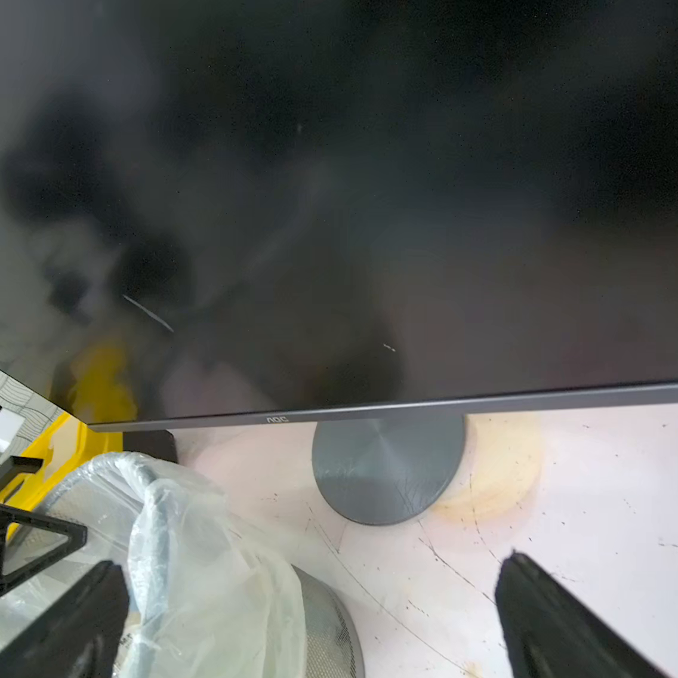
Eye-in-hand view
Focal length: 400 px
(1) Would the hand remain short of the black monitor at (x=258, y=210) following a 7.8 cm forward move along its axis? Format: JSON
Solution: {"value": true}
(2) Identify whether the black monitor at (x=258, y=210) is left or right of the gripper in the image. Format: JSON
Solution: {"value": "left"}
